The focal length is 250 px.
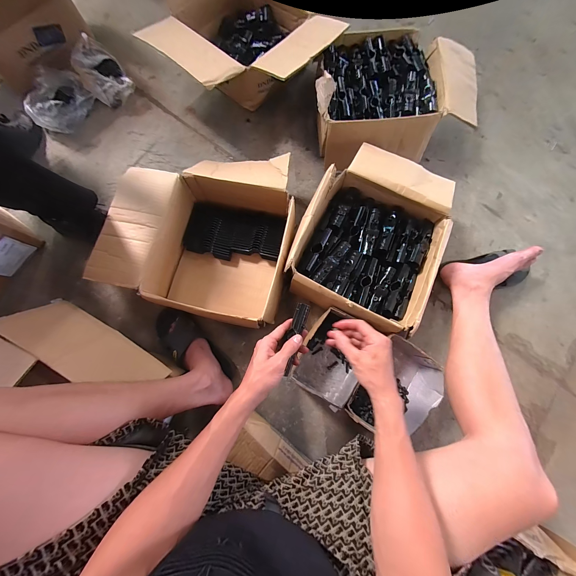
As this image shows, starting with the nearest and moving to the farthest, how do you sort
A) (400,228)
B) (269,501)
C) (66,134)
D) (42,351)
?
(269,501)
(42,351)
(400,228)
(66,134)

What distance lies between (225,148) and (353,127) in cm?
39.2

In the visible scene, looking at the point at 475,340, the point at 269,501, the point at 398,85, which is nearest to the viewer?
the point at 269,501

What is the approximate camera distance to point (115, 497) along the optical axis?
0.997 feet

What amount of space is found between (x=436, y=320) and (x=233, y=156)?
0.768 metres

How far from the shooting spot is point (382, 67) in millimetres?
701

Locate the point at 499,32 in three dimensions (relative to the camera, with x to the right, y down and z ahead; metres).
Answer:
(0.733, -0.886, 0.861)

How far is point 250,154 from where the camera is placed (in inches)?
30.95

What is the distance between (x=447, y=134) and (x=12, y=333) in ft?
3.943

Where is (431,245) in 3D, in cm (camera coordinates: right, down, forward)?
(36.1, -10.8, 62.5)

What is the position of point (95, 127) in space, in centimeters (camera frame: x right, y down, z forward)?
(-63.6, -53.1, 81.9)

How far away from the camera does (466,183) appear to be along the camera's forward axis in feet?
2.470

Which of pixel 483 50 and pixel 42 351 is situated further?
pixel 483 50

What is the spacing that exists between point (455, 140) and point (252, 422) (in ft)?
3.267

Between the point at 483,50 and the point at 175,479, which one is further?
the point at 483,50

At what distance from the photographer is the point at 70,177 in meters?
0.746

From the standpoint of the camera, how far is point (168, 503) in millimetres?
300

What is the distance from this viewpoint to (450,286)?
632 millimetres

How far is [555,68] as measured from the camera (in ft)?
2.746

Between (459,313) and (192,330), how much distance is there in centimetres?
65.0

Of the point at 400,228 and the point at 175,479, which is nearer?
the point at 175,479

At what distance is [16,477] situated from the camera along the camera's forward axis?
26.1cm

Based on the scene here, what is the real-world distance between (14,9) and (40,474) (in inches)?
45.28
